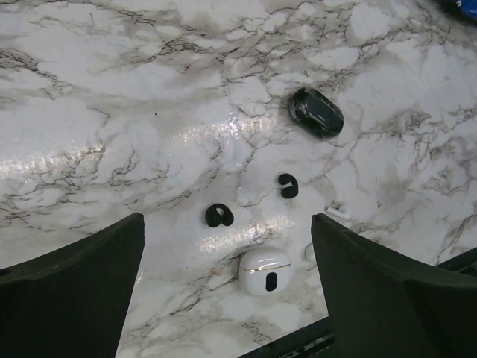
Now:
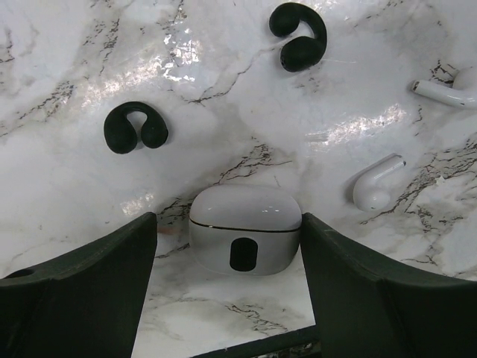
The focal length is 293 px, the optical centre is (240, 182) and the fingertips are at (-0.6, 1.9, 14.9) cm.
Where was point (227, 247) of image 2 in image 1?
[264, 278]
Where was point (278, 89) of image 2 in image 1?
[278, 204]
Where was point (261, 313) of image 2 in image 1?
[259, 328]
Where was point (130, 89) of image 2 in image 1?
[217, 198]
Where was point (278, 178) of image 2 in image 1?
[275, 245]
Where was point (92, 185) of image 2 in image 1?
[185, 244]
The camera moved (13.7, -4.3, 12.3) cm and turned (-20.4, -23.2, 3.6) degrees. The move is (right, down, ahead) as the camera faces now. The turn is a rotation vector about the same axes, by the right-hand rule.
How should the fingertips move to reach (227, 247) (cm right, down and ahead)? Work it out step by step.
In image 1: (264, 278)
Lens distortion: small
With the camera's turn undone = (264, 278) rotated by (20.4, 23.2, -3.6) degrees = (395, 168)
Parallax in x = 395 - 227 = 168 px
Pixels from centre = 395 - 240 = 155 px
Depth = (focal length × move right - pixels from centre × move ahead) / parallax = (293 × 13.7 - 155 × 12.3) / 168 = (4014.1 - 1906.5) / 168 = 2107.6 / 168 = 12.5 cm
Right of the camera = (x - centre x) × depth / focal length = (227 - 240) × 12.5 / 293 = -0.6 cm
Down from the camera = (y - centre y) × depth / focal length = (247 - 182) × 12.5 / 293 = 2.8 cm
From the fingertips = (right, down, depth) - fingertips = (-0.6, 2.8, 12.5) - (-0.6, 1.9, 14.9) = (0.0, 0.9, -2.4) cm
Between the fingers? maybe
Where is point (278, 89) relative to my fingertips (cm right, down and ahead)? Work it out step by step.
In image 1: (278, 204)
Lens distortion: small
With the camera's turn undone = (278, 204) rotated by (20.4, 23.2, -3.6) degrees = (417, 83)
Parallax in x = 417 - 278 = 139 px
Pixels from centre = 417 - 240 = 177 px
Depth = (focal length × move right - pixels from centre × move ahead) / parallax = (293 × 13.7 - 177 × 12.3) / 139 = (4014.1 - 2177.1) / 139 = 1837 / 139 = 13.2 cm
Right of the camera = (x - centre x) × depth / focal length = (278 - 240) × 13.2 / 293 = 1.7 cm
Down from the camera = (y - centre y) × depth / focal length = (89 - 182) × 13.2 / 293 = -4.2 cm
From the fingertips = (right, down, depth) - fingertips = (1.7, -4.2, 13.2) - (-0.6, 1.9, 14.9) = (2.3, -6.1, -1.7) cm
Between the fingers? no
